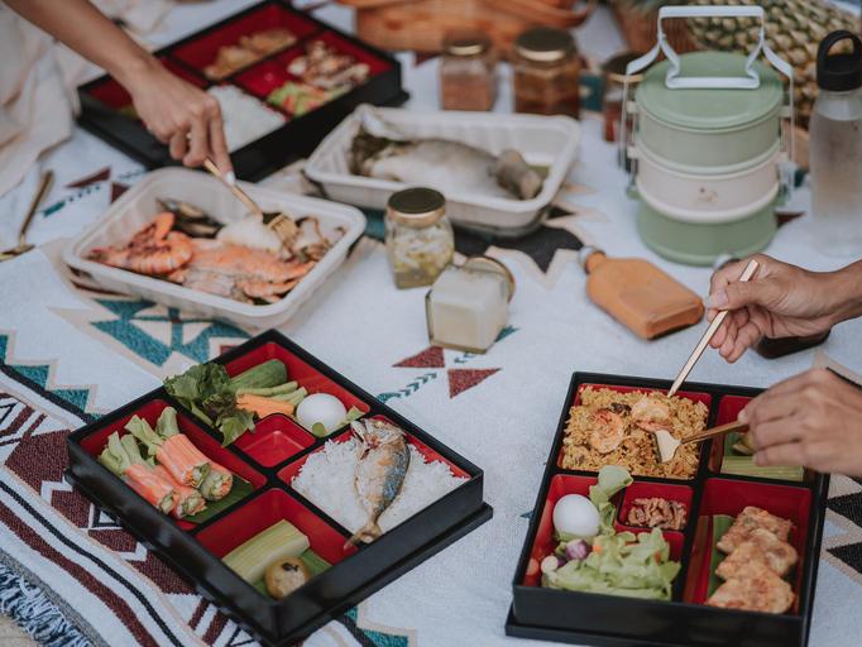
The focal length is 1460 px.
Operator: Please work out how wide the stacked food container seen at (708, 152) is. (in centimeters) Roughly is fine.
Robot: 14
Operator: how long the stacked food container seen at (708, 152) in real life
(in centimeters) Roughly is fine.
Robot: 23
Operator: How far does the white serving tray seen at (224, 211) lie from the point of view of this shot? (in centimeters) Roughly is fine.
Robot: 143
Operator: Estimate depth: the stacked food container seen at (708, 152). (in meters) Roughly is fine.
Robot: 1.27
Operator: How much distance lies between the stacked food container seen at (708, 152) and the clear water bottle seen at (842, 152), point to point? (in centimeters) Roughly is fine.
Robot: 13
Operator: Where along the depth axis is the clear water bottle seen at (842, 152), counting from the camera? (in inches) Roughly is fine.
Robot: 51
